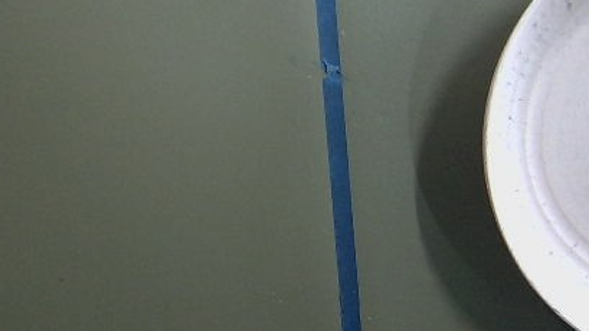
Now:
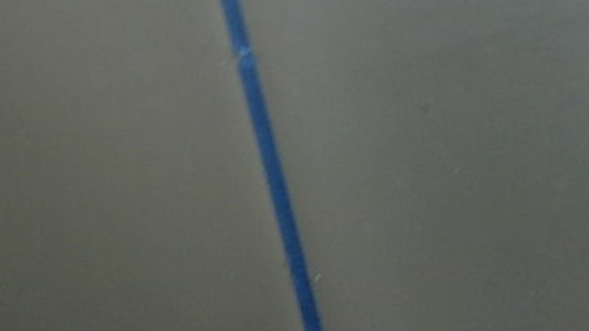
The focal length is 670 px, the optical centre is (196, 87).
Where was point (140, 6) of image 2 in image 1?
[233, 3]
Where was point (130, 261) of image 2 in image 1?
[176, 266]
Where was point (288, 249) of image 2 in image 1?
[344, 284]
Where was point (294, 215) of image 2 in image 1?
[356, 248]
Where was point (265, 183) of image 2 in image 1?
[331, 210]
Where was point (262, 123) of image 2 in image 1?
[339, 146]
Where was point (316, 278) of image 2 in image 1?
[367, 319]
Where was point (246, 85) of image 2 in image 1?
[329, 104]
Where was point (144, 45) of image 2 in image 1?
[230, 44]
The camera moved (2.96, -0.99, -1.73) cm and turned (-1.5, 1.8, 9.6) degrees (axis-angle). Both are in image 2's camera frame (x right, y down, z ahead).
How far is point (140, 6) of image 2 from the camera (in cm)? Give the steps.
Match in image 1: (233, 3)
Lens distortion: small
Corrected for the turn = (233, 3) rotated by (1.5, -1.8, -9.6) degrees = (196, -18)
Parallax in x = 196 - 140 = 56 px
Pixels from centre = 196 - 196 = 0 px
Depth = (focal length * move right - pixels from centre * move ahead) / parallax = (670 * 2.96 - 0 * (-1.73)) / 56 = (1983.2 - 0) / 56 = 1983.2 / 56 = 35.4 cm
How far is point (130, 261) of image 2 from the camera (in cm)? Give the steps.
Match in image 1: (176, 266)
Lens distortion: small
Corrected for the turn = (176, 266) rotated by (1.5, -1.8, -9.6) degrees = (184, 250)
Parallax in x = 184 - 130 = 54 px
Pixels from centre = 184 - 196 = -12 px
Depth = (focal length * move right - pixels from centre * move ahead) / parallax = (670 * 2.96 - (-12) * (-1.73)) / 54 = (1983.2 - 20.76) / 54 = 1962.44 / 54 = 36.3 cm
